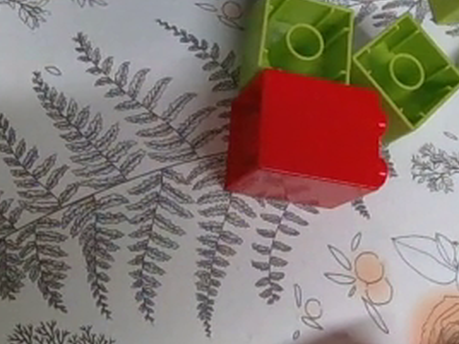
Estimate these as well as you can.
<question>A graduated filter darkens the photo progressively toward its bottom edge. Which of the green brick at pixel column 413, row 77 or the red lego at pixel column 302, row 132 gets darkened more?</question>
<answer>the red lego</answer>
<question>Drawing a vertical line through the red lego at pixel column 302, row 132, how many of the green brick at pixel column 413, row 77 and the red lego at pixel column 302, row 132 lie strictly to its left in the picture: one or none?</question>
<answer>none</answer>
<question>Which side edge of the frame is the red lego at pixel column 302, row 132 closest to: right or left?</question>
<answer>right</answer>
<question>With y measured upward from the image's bottom edge, is the y of the green brick at pixel column 413, row 77 less than the y of the red lego at pixel column 302, row 132?</question>
<answer>no</answer>
